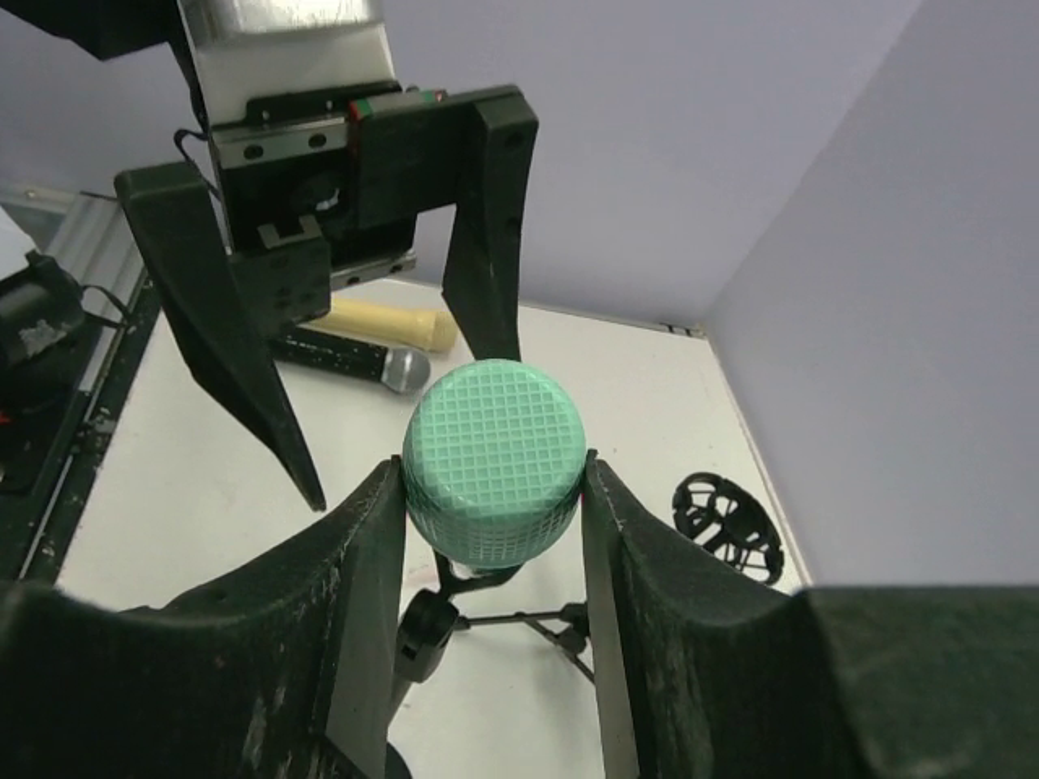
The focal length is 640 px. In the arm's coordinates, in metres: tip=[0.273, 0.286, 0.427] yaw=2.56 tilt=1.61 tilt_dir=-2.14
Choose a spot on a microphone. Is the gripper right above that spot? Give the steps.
Microphone: at (492, 458)
Spot straight below the gripper: (498, 477)
Gap right in the image ≈ -0.008 m
Gap up in the image ≈ -0.009 m, ignoring height (the point only appears above the landing spot because of the viewpoint)
Image right, in the arm's axes = (cos(yaw), sin(yaw)) = (cos(2.56), sin(2.56)) = (-0.836, 0.549)
Image up, in the arm's axes = (-sin(yaw), cos(yaw)) = (-0.549, -0.836)
Move = gap right × image right + gap up × image up = -0.008 × (-0.836, 0.549) + (-0.009) × (-0.549, -0.836) = (0.012, 0.003) m
Target = tip + move = (0.273, 0.286) + (0.012, 0.003) = (0.285, 0.289) m
Length of the move = √(0.012² + 0.003²) = 0.012 m
Lined up (within 0.02 m)? 0.012 < 0.02, so yes
